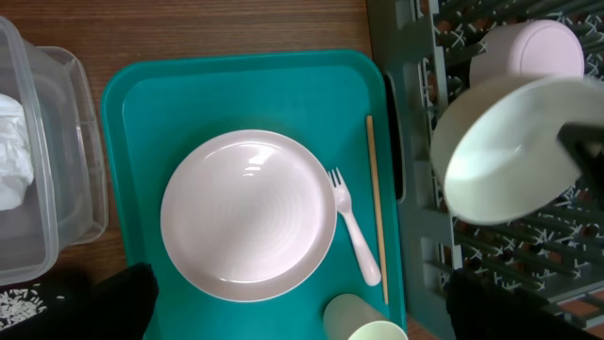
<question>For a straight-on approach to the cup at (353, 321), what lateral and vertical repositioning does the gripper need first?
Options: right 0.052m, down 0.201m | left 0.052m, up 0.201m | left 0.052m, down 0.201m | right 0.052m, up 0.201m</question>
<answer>right 0.052m, down 0.201m</answer>
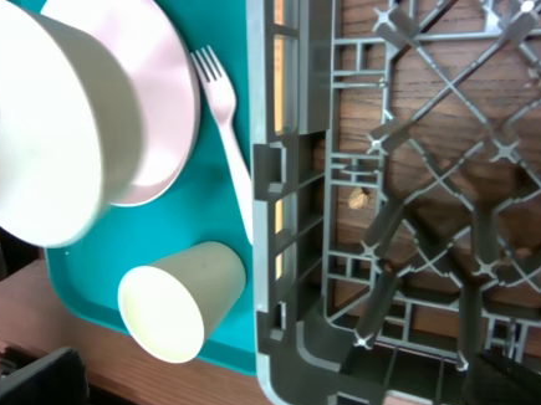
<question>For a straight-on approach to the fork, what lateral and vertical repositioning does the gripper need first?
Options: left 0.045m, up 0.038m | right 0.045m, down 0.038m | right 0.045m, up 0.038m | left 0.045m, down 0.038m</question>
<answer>left 0.045m, up 0.038m</answer>
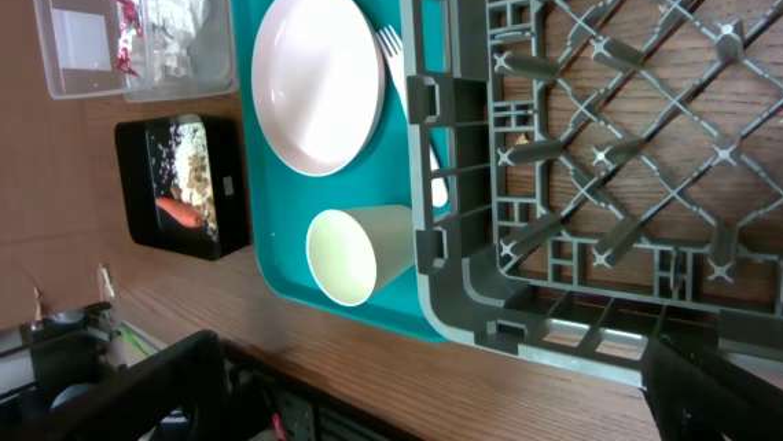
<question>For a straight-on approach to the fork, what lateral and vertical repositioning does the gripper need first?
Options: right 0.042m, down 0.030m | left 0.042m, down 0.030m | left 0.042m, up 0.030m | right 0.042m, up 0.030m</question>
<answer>left 0.042m, up 0.030m</answer>
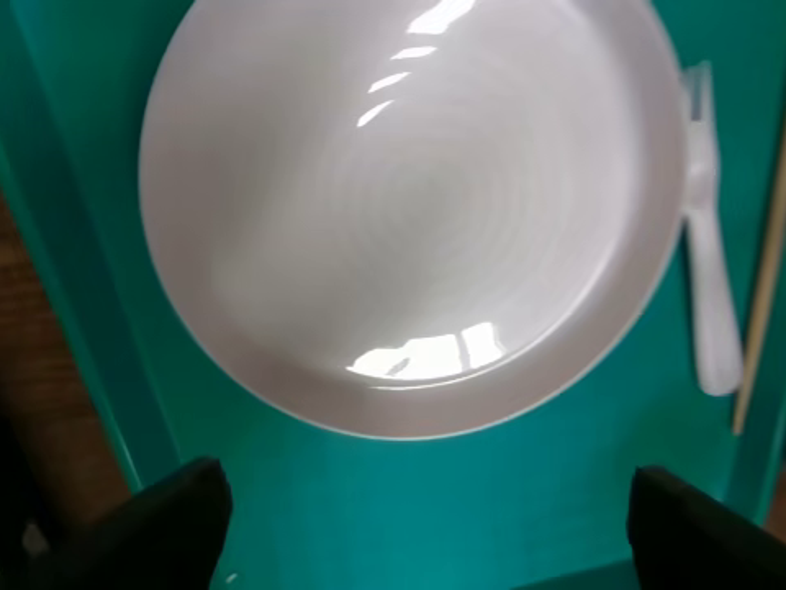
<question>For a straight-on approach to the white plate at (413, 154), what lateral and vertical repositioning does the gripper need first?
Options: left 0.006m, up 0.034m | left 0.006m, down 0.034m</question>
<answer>left 0.006m, up 0.034m</answer>
